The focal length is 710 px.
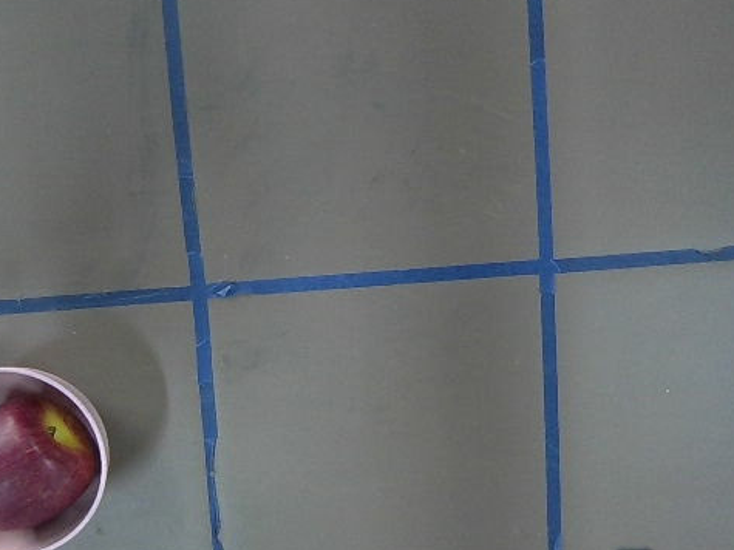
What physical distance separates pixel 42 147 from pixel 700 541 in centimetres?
54.2

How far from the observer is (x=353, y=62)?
0.478m

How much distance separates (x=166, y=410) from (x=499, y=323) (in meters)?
0.240

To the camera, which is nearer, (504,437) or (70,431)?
(70,431)

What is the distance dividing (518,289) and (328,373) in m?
0.144

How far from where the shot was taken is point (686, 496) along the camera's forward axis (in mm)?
523

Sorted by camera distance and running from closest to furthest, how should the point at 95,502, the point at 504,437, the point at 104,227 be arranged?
the point at 95,502 → the point at 104,227 → the point at 504,437

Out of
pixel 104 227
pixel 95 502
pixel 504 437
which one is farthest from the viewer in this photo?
pixel 504 437

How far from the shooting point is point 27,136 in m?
0.465

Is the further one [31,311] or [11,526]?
[31,311]

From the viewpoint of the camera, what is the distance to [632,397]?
513mm

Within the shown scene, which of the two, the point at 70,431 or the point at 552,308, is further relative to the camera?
the point at 552,308

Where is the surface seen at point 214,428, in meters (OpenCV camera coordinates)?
(-0.107, 0.107, 0.491)

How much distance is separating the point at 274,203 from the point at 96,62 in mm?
145

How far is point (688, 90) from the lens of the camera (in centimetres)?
49.8

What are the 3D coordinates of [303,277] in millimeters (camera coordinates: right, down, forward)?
(-43, 2, 486)

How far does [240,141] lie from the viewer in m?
0.476

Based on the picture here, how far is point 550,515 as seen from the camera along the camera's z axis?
1.691ft

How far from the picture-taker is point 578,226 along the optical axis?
1.638 ft

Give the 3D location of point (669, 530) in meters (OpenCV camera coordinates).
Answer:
(0.223, 0.188, 0.524)

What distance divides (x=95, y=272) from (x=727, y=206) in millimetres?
437

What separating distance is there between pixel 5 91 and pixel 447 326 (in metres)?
0.331

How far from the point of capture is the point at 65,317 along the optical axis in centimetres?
47.8
